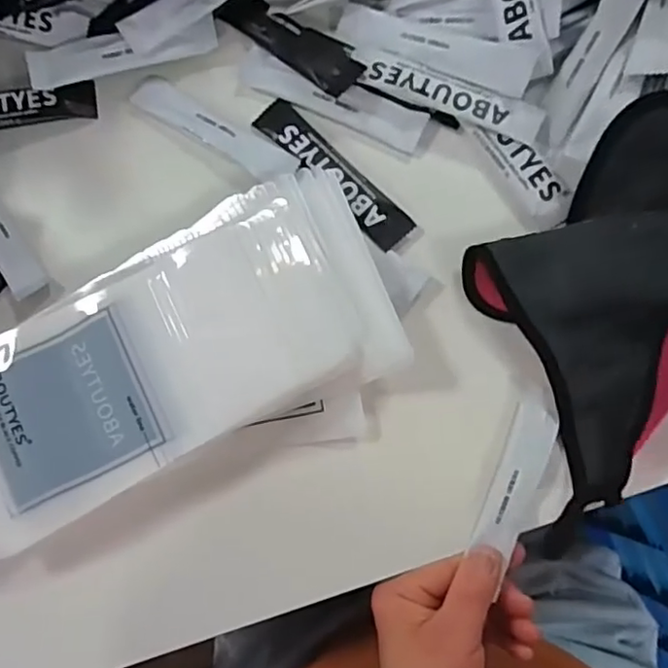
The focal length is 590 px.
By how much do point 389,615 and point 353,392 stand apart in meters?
0.12

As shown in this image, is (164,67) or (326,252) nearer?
(326,252)

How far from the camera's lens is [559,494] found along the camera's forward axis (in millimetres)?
332

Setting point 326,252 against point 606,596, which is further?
point 606,596

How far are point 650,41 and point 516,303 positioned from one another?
0.516 feet

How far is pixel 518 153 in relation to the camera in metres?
0.36

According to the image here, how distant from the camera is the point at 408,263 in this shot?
359mm

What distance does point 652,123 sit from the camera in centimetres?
32.4

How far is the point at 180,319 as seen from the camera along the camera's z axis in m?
0.33

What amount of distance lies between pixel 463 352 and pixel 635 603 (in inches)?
9.88

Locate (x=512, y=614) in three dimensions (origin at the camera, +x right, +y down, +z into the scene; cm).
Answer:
(9.6, 15.3, 31.6)

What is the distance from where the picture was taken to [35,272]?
1.236 ft

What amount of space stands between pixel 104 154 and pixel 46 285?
93 millimetres

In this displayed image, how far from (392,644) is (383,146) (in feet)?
0.94

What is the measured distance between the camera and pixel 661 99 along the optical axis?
0.32 m

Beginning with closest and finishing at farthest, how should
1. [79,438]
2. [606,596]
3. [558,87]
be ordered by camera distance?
[79,438]
[558,87]
[606,596]

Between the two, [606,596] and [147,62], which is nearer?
[147,62]

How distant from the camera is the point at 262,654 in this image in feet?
1.37

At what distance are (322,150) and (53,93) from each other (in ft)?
0.60

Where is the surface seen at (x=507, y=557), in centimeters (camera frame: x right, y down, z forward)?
(9.4, 12.4, 32.1)

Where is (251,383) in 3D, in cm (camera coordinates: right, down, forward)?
(-4.6, 2.8, 32.0)

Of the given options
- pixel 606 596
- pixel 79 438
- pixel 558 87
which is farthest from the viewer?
pixel 606 596

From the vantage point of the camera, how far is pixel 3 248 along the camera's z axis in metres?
0.38
